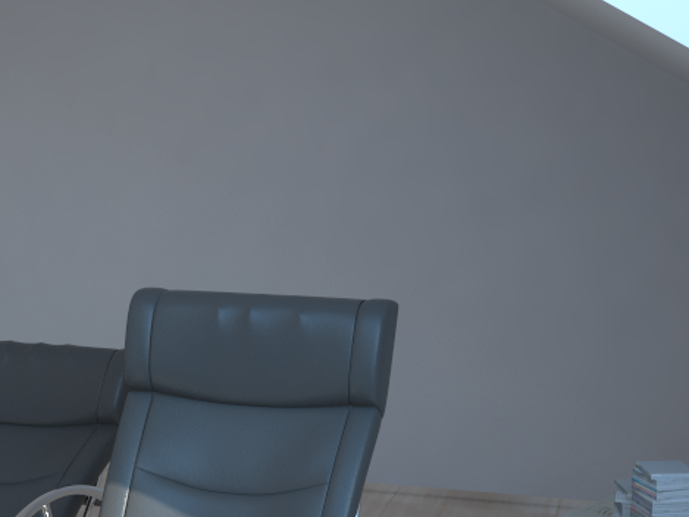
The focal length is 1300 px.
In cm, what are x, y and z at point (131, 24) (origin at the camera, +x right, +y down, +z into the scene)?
(-96, -105, 602)

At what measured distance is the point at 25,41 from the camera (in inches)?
242

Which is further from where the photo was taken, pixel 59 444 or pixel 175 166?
pixel 175 166

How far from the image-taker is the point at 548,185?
565 centimetres

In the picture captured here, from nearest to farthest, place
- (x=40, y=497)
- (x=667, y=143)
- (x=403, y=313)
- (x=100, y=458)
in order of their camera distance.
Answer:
(x=40, y=497), (x=100, y=458), (x=667, y=143), (x=403, y=313)

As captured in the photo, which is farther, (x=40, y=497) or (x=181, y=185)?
(x=181, y=185)

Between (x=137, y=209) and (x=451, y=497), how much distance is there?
6.48 feet

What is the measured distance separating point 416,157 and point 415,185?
122mm

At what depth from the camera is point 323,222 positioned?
5907 millimetres

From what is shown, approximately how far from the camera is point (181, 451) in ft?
11.4

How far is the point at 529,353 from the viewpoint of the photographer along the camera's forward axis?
5.75 metres

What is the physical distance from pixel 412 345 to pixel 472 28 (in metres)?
1.41

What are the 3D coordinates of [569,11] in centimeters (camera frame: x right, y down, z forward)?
(79, -86, 465)

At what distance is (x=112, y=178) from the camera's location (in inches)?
241

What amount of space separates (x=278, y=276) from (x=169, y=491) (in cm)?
264

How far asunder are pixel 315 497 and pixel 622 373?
8.83 feet

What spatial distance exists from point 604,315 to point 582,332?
0.40ft

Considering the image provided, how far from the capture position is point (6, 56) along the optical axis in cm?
618

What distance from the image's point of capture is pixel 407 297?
5853mm

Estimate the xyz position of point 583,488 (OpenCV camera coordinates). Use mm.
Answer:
(1072, 1027, 5757)

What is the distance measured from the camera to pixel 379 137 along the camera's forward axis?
5.81m

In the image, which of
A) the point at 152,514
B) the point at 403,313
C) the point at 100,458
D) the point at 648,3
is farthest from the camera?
the point at 403,313

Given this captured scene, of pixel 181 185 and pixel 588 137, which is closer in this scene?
pixel 588 137
